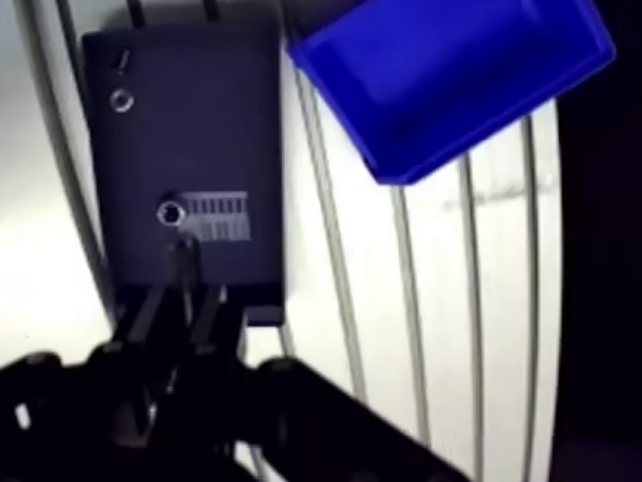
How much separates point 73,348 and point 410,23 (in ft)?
1.162

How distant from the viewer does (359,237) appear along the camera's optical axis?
0.425 metres

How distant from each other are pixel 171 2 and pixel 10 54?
120 millimetres

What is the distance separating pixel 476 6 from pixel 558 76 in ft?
0.265

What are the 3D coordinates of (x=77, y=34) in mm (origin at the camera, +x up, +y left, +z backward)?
(142, 165, -362)

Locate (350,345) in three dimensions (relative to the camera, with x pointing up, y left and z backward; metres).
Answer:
(-0.083, -0.024, -0.468)

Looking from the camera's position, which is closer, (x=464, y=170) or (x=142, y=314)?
(x=142, y=314)

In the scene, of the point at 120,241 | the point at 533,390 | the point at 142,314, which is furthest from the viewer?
the point at 533,390

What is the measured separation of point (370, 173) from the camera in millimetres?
370

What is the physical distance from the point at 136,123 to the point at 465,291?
27.2 cm

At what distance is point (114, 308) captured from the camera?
412 mm

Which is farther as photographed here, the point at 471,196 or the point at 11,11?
the point at 471,196

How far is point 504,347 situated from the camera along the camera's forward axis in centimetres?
46.7

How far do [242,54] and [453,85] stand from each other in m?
0.142

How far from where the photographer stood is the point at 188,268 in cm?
17.6

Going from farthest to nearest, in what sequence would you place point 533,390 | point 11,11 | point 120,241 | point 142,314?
point 533,390 → point 120,241 → point 11,11 → point 142,314

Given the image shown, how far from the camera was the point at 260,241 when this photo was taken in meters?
0.416

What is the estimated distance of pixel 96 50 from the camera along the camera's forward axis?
0.356 m

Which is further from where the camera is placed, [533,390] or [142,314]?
[533,390]

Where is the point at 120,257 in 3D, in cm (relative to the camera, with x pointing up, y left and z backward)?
(-1.2, 14.6, -41.5)

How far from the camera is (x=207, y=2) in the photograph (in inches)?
14.32

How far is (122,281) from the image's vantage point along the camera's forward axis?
1.379ft

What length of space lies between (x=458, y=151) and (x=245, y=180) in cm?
14.8
